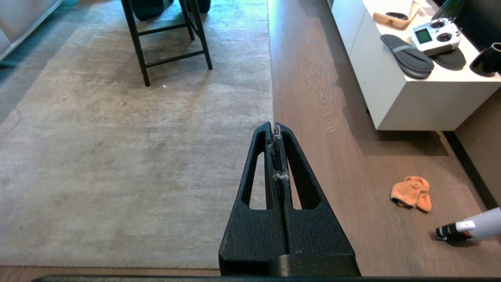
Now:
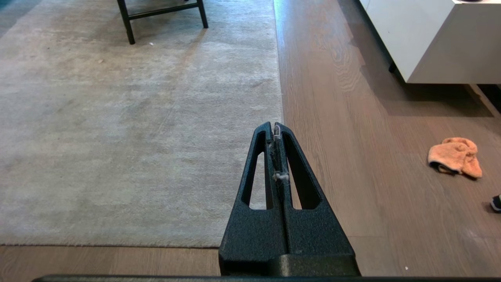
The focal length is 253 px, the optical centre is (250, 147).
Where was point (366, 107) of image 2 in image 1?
[345, 147]
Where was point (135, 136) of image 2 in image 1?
[155, 175]
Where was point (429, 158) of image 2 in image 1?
[392, 194]
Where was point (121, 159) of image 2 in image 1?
[146, 196]
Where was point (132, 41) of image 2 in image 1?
[147, 83]
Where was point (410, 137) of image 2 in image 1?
[379, 175]
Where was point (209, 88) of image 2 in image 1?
[214, 130]
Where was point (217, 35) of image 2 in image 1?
[221, 77]
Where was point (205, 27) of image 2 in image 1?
[209, 68]
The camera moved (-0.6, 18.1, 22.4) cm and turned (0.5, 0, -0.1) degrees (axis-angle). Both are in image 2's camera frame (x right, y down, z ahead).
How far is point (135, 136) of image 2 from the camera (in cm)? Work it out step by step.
Match in image 1: (155, 175)
Lens distortion: small
Without the rotation = (155, 175) rotated by (-0.5, 0, 0.1) degrees = (155, 177)
Disparity in y = 177 - 136 = 41 px
Pixels from centre = 177 - 147 = 30 px
Depth = (focal length · move down - pixels from centre · move ahead) / disparity = (253 · 18.1 - 30 · 22.4) / 41 = (4579.3 - 672) / 41 = 3907.3 / 41 = 95.3 cm
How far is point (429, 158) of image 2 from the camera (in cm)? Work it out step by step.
Match in image 1: (392, 194)
Lens distortion: small
Without the rotation = (392, 194) rotated by (-0.5, 0, 0.1) degrees = (392, 197)
Disparity in y = 197 - 158 = 39 px
Pixels from centre = 197 - 147 = 50 px
Depth = (focal length · move down - pixels from centre · move ahead) / disparity = (253 · 18.1 - 50 · 22.4) / 39 = (4579.3 - 1120) / 39 = 3459.3 / 39 = 88.7 cm
